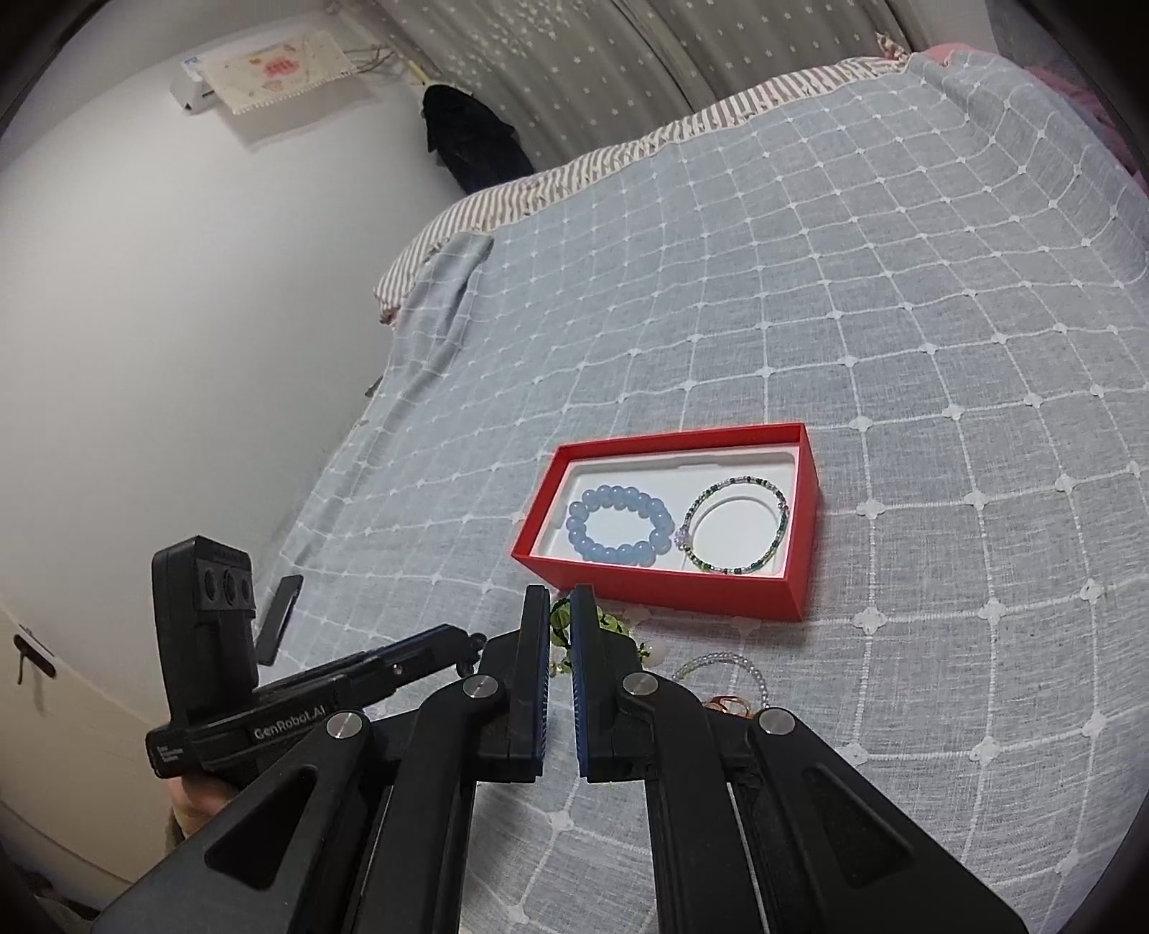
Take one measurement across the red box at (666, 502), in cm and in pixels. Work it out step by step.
True size ≈ 10.6 cm
Opposite edges: (656, 605), (674, 433)
Size in pixels = √((674 - 656)² + (605 - 433)²) = 173 px
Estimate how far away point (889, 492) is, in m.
0.211
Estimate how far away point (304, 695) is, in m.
0.144
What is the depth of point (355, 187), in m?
1.650
